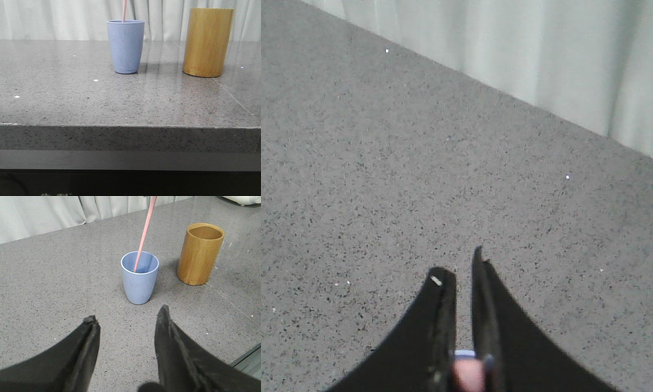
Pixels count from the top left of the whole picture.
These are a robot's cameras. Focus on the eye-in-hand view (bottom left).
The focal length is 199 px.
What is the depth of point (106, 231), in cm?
71.3
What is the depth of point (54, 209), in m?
0.67
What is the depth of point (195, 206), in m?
0.87
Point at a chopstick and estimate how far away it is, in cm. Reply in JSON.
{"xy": [144, 233], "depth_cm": 35.1}
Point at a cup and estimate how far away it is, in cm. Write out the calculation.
Position in the image: (139, 279)
Opposite edges: (122, 278), (156, 278)
Size in pixels = 156 − 122 = 34 px
Actual size ≈ 6.8 cm
Distance from the camera = focal length × actual size ÷ size in pixels = 199 × 6.8 ÷ 34 = 39.8 cm
